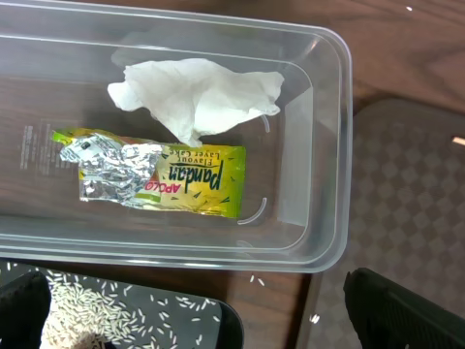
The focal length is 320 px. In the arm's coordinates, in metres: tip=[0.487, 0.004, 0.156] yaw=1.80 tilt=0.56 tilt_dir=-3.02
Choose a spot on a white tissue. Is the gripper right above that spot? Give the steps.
White tissue: at (201, 97)
Going straight down, the gripper lands at: (187, 254)
Gap right in the image ≈ 0.009 m
Gap up in the image ≈ 0.095 m
Image right, in the arm's axes = (cos(yaw), sin(yaw)) = (cos(1.80), sin(1.80)) = (-0.227, 0.974)
Image up, in the arm's axes = (-sin(yaw), cos(yaw)) = (-0.974, -0.227)
Move = gap right · image right + gap up · image up = 0.009 · (-0.227, 0.974) + 0.095 · (-0.974, -0.227) = (-0.095, -0.013) m
Goal = tip + move = (0.487, 0.004) + (-0.095, -0.013) = (0.392, -0.009) m
Length of the move = √((-0.095)² + (-0.013)²) = 0.096 m
Lined up (within 0.02 m)? 0.096 ≥ 0.02, so no
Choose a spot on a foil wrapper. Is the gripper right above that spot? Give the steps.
Foil wrapper: at (116, 164)
Going straight down, the gripper lands at: (187, 254)
Gap right in the image ≈ -0.048 m
Gap up in the image ≈ 0.053 m
Image right, in the arm's axes = (cos(yaw), sin(yaw)) = (cos(1.80), sin(1.80)) = (-0.227, 0.974)
Image up, in the arm's axes = (-sin(yaw), cos(yaw)) = (-0.974, -0.227)
Move = gap right · image right + gap up · image up = -0.048 · (-0.227, 0.974) + 0.053 · (-0.974, -0.227) = (-0.041, -0.059) m
Goal = tip + move = (0.487, 0.004) + (-0.041, -0.059) = (0.446, -0.055) m
Length of the move = √((-0.041)² + (-0.059)²) = 0.072 m
Lined up (within 0.02 m)? 0.072 ≥ 0.02, so no
